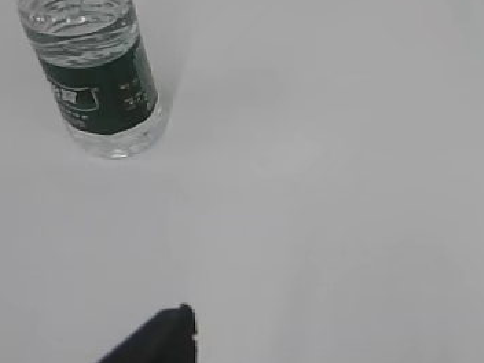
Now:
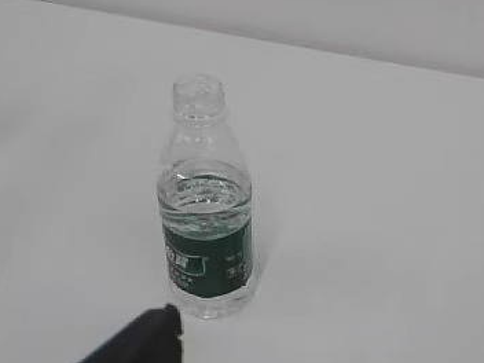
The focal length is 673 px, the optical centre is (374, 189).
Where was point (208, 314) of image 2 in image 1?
[116, 152]
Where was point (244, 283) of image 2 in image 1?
[148, 115]
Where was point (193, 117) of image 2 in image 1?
out of view
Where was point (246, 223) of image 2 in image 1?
[135, 43]
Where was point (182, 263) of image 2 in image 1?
[70, 98]
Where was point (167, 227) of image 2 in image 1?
[43, 60]
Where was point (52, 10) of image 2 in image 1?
out of view
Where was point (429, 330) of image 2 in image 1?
[360, 142]
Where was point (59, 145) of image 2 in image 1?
out of view
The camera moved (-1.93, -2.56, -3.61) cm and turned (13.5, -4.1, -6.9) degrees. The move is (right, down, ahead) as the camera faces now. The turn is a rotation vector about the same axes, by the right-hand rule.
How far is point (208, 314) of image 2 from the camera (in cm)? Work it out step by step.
In image 1: (116, 152)
Lens distortion: small
With the camera's turn undone = (116, 152) rotated by (-13.5, 4.1, 6.9) degrees = (164, 283)
Shift in x = 164 − 208 = -44 px
Pixels from centre = 164 − 374 = -210 px
Depth = (focal length × move right − pixels from centre × move ahead) / shift = (673 × (-1.93) − (-210) × (-3.61)) / (-44) = (-1298.89 − 758.1) / (-44) = -2056.99 / (-44) = 46.7 cm
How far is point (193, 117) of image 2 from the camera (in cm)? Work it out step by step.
In image 1: out of view, so can't triangulate
Depth by eye ≈ 39.5 cm
